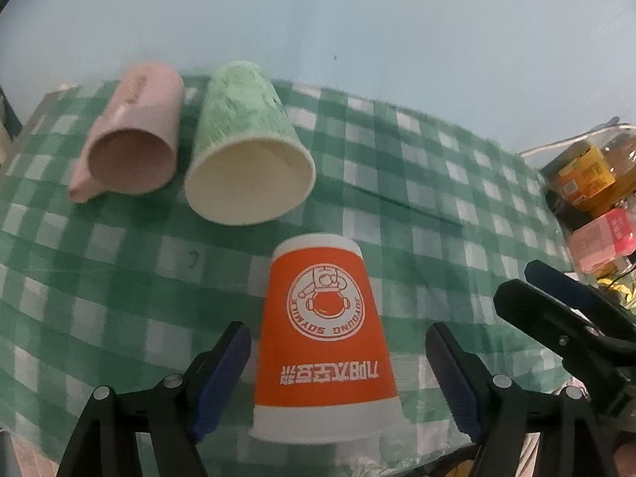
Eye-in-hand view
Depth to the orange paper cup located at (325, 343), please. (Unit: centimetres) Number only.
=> 11.5
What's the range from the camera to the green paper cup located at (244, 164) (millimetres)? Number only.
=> 184
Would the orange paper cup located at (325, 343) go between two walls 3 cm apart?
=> no
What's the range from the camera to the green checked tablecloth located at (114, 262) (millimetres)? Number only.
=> 157
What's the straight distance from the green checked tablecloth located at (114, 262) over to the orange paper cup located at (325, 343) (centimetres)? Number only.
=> 16.9
